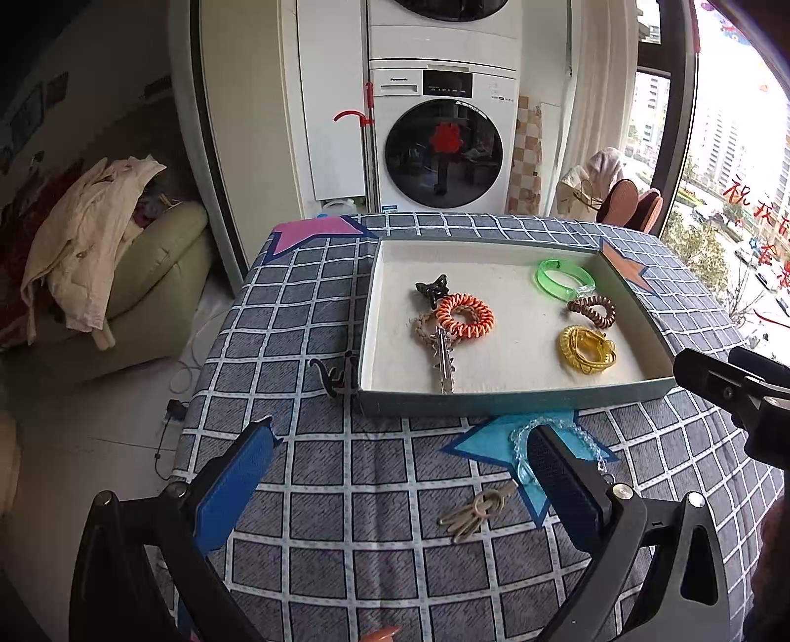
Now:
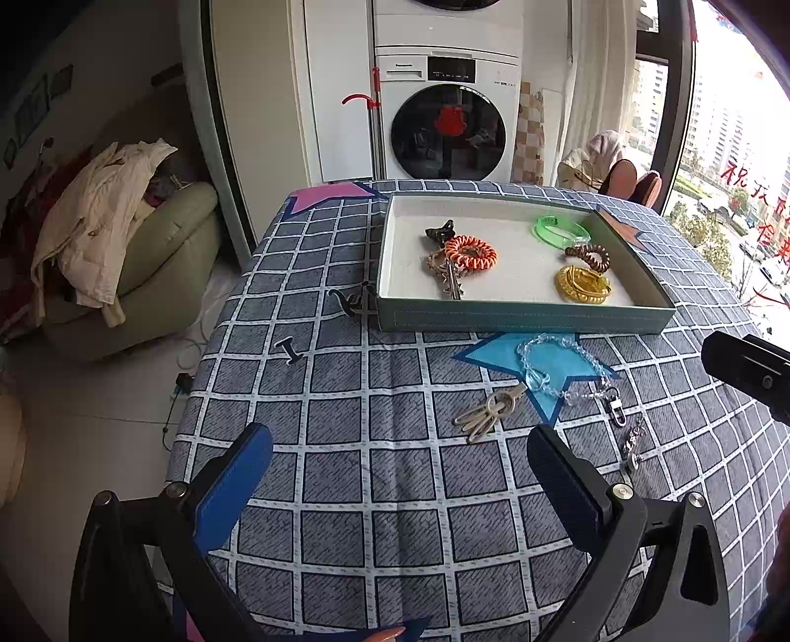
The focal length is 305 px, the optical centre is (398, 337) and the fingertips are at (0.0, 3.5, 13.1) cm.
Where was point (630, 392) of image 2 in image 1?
[627, 474]
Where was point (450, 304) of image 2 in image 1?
[438, 396]
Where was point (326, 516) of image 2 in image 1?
[313, 608]
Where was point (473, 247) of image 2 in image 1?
[468, 307]
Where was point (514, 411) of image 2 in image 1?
[502, 508]
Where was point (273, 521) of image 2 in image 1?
[263, 607]
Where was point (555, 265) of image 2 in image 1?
[556, 325]
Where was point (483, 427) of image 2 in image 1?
[469, 527]
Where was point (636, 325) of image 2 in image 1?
[639, 395]
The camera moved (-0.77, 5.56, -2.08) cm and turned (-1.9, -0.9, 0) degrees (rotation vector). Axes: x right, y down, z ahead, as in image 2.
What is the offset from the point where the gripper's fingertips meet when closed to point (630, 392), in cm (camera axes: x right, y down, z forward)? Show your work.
Match in image 1: (627, 474)
Lens distortion: too large to triangulate
Depth: about 19.0 cm
Right of the camera: about 18.7 cm
Down from the camera: about 4.4 cm
Offset = (right, down, depth) - fingertips = (18.7, 4.4, 19.0) - (0.0, 3.5, 13.1) = (18.7, 0.9, 5.9) cm
Would closing now pinch that exact spot? no
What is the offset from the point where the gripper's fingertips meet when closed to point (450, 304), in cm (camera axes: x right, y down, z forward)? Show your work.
Match in image 1: (438, 396)
Lens distortion: small
Corrected for the turn = (438, 396) rotated by (1.9, 0.9, 0) degrees = (443, 386)
Disparity in y = 386 - 304 = 82 px
Pixels from centre = 386 - 337 = 49 px
Depth = (focal length * move down - pixels from centre * move ahead) / disparity = (305 * 5.56 - 49 * (-2.08)) / 82 = (1695.8 - (-101.92)) / 82 = 1797.72 / 82 = 21.9 cm
Right of the camera = (x - centre x) * depth / focal length = (450 - 398) * 21.9 / 305 = 3.7 cm
Down from the camera = (y - centre y) * depth / focal length = (304 - 337) * 21.9 / 305 = -2.4 cm
Offset = (right, down, depth) - fingertips = (3.7, -2.4, 21.9) - (0.0, 3.5, 13.1) = (3.7, -5.9, 8.8) cm
Would closing now pinch that exact spot? no
